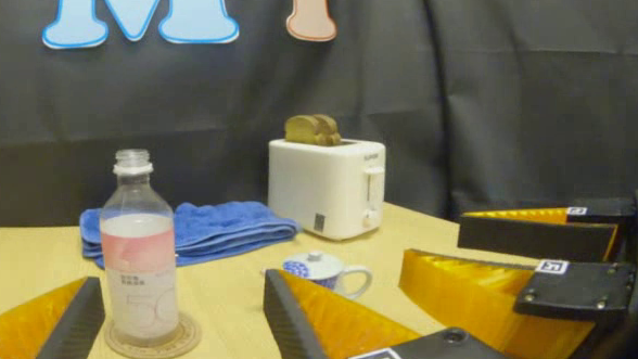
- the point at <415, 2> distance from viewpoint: 33.4 in
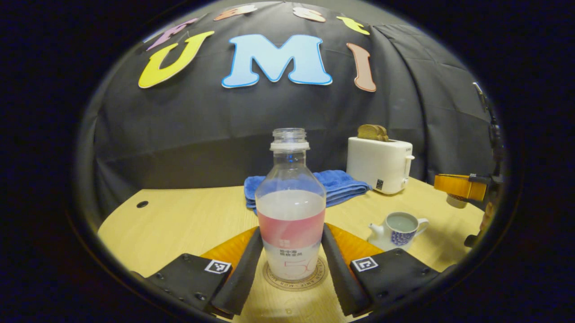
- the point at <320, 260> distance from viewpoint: 6.7 in
